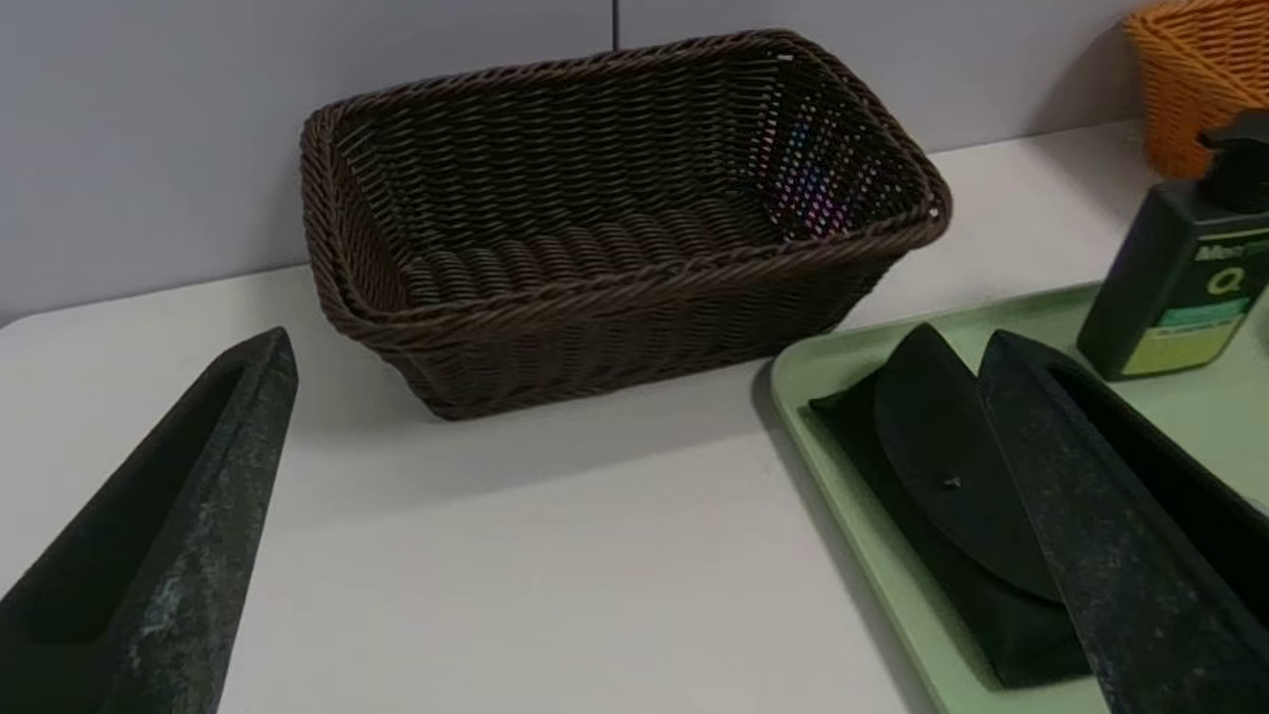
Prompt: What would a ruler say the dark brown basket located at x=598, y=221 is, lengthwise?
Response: 295 mm

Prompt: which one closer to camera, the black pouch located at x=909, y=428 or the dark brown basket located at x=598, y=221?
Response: the black pouch

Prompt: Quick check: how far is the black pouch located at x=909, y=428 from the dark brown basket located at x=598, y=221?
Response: 242 mm

